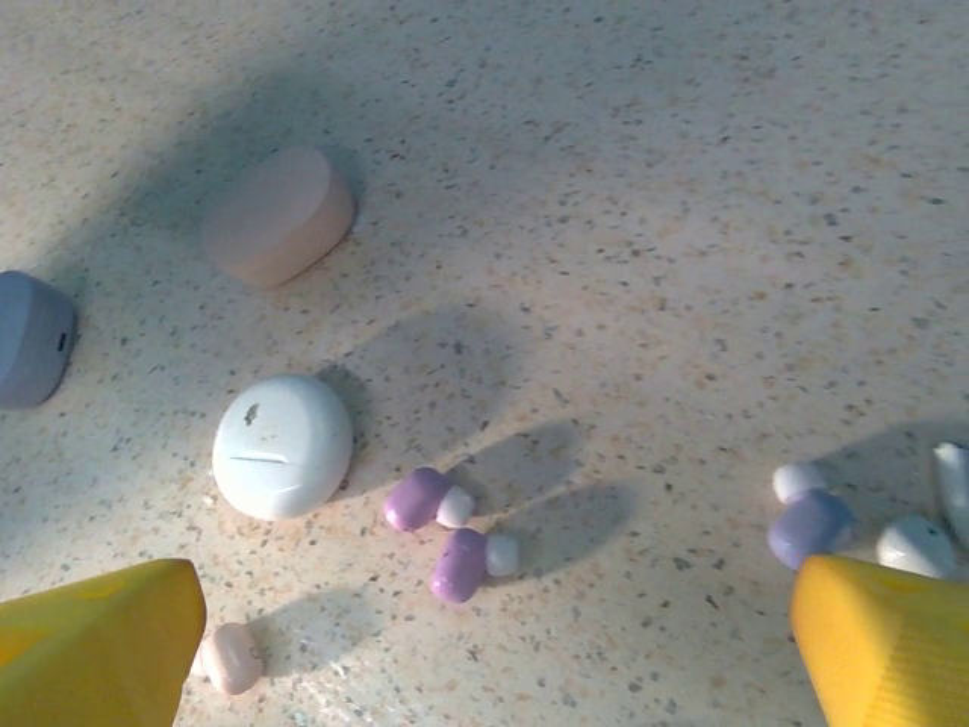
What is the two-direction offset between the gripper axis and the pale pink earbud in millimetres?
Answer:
Translate 80 mm left and 88 mm down.
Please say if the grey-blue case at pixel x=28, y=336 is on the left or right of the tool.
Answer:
The answer is left.
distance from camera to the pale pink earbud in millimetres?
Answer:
181 mm.
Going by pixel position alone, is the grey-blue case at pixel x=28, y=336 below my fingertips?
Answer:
No.
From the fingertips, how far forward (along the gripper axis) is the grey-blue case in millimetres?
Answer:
Still 153 mm.
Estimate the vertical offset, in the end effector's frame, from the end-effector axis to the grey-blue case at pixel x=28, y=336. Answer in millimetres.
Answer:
Shift 22 mm down.
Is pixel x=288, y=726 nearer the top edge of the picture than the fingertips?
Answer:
No.
